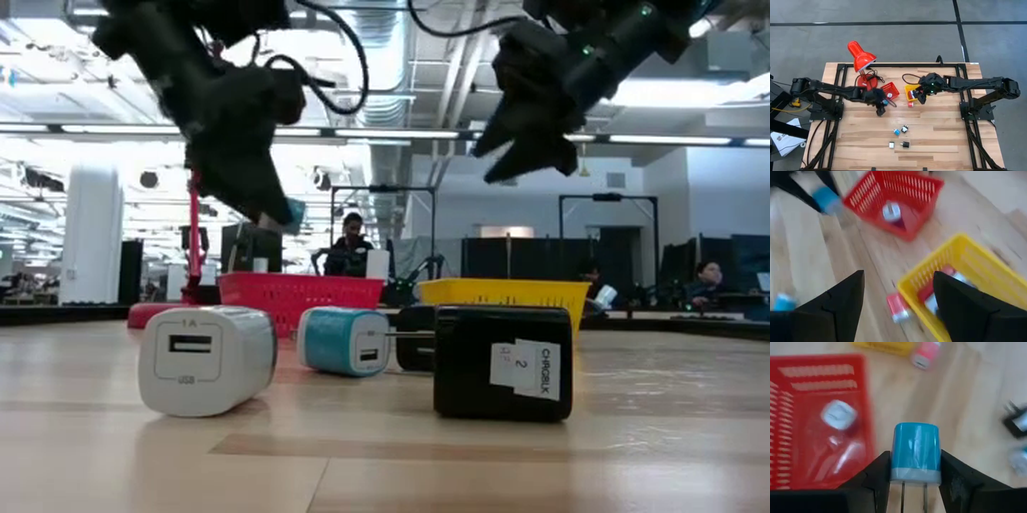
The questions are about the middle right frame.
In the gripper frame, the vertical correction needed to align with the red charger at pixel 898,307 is 10.2cm down.
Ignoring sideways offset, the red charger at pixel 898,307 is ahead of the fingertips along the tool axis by 9.4cm.
